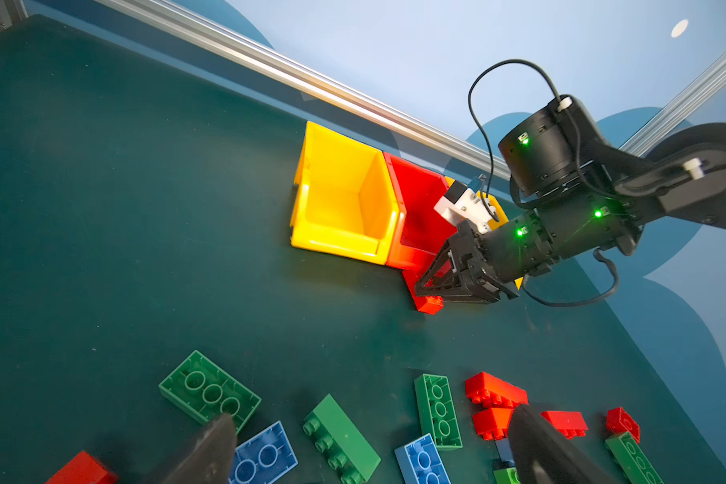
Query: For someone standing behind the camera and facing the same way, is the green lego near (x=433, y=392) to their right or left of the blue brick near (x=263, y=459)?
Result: right
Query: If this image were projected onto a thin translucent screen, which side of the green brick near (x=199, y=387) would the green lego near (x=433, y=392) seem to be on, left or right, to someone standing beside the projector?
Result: right
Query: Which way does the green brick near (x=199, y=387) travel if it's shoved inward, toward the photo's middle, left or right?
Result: right
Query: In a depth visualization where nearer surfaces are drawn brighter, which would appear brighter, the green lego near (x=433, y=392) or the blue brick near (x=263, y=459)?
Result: the blue brick
